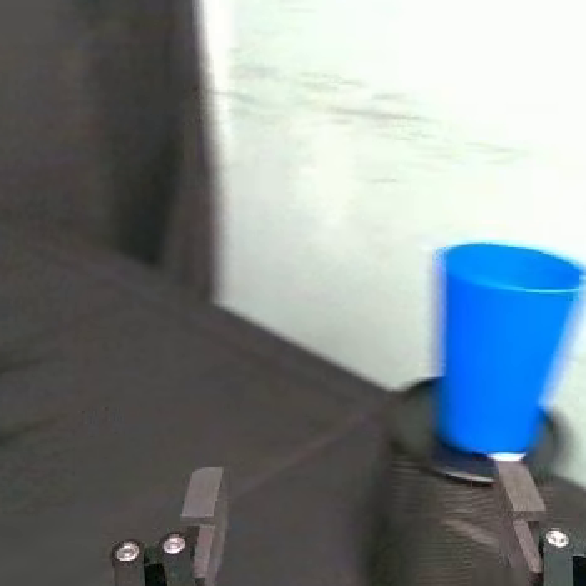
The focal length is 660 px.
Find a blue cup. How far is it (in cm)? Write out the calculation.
Pixel: (510, 298)
Edge pixels: (441, 348), (561, 351)
Size in the image = sqrt((561 - 441)^2 + (351 - 348)^2) = 120 px
Real size: about 4.8 cm
Distance from the camera = focal length * real size / size in the image = 660 * 4.8 / 120 = 26.4 cm
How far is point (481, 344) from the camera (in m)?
0.262
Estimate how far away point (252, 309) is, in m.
1.051
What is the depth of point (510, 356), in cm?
26.0
